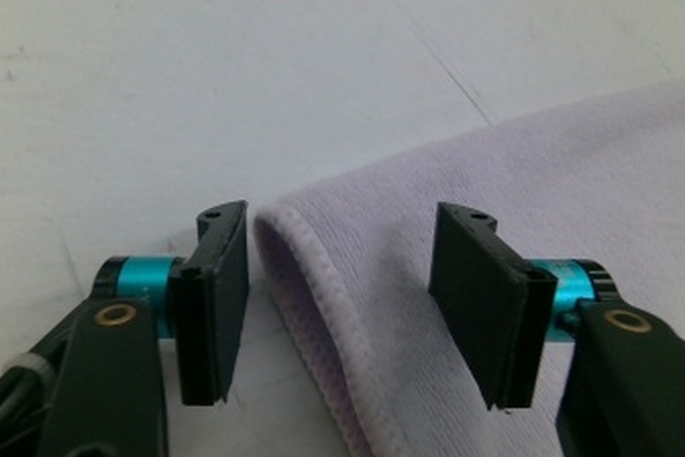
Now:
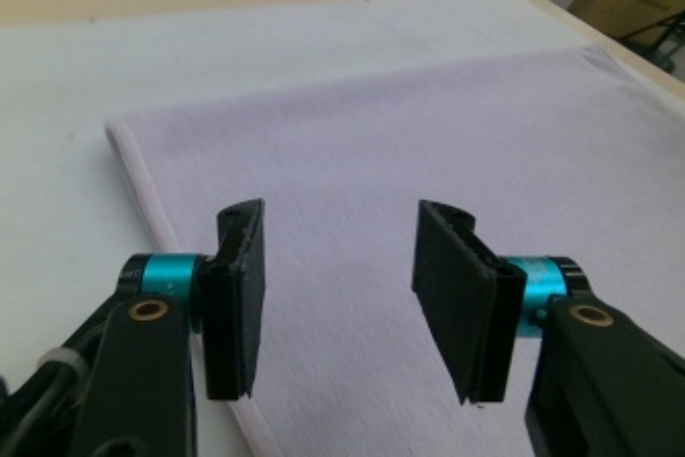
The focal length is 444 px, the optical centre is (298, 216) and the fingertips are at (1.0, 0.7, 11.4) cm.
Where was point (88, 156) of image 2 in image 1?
[150, 0]
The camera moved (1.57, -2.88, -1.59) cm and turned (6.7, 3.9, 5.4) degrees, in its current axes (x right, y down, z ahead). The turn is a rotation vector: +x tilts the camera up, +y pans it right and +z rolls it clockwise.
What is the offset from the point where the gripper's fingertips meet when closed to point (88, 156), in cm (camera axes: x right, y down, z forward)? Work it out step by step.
In image 1: (150, 0)
Lens distortion: small
With the camera's turn undone = (150, 0) rotated by (-6.7, -3.9, -5.4) degrees = (106, 72)
Parallax in y = 72 − 156 = -84 px
Pixels from centre = 72 − 216 = -144 px
Depth = (focal length × move down − pixels from centre × move ahead) ÷ parallax = (444 × (-2.88) − (-144) × (-1.59)) ÷ (-84) = (-1278.72 − 228.96) ÷ (-84) = -1507.68 ÷ (-84) = 17.9 cm
Right of the camera = (x − centre x) × depth ÷ focal length = (88 − 298) × 17.9 ÷ 444 = -8.5 cm
Down from the camera = (y − centre y) × depth ÷ focal length = (156 − 216) × 17.9 ÷ 444 = -2.4 cm
Offset = (right, down, depth) − fingertips = (-8.5, -2.4, 17.9) − (1.0, 0.7, 11.4) = (-9.5, -3.1, 6.5) cm
Between the fingers? no
